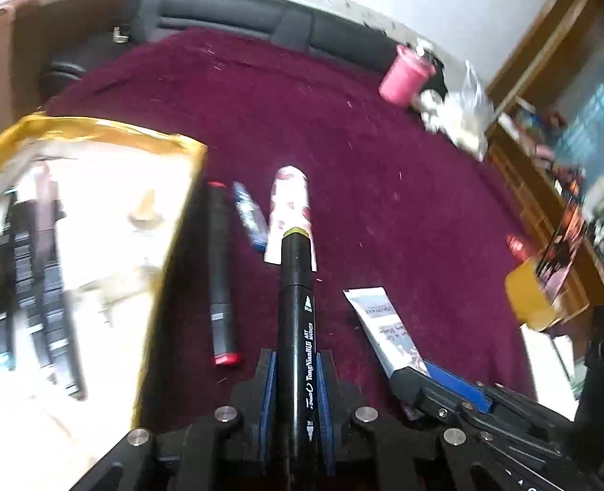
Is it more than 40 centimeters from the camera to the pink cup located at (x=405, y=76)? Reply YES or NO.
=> YES
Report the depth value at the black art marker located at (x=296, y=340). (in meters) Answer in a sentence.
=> The black art marker located at (x=296, y=340) is at a depth of 0.111 meters.
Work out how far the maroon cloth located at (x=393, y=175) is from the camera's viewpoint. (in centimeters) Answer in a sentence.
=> The distance between the lens and the maroon cloth located at (x=393, y=175) is 37.5 centimeters.
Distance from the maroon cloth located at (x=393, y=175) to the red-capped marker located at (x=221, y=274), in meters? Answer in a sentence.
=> The direct distance between the red-capped marker located at (x=221, y=274) and the maroon cloth located at (x=393, y=175) works out to 0.286 meters.
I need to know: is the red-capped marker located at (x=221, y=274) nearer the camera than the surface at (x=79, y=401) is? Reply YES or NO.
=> NO
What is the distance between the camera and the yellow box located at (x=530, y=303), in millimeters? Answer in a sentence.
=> Measured from the camera, the yellow box located at (x=530, y=303) is 299 millimeters away.
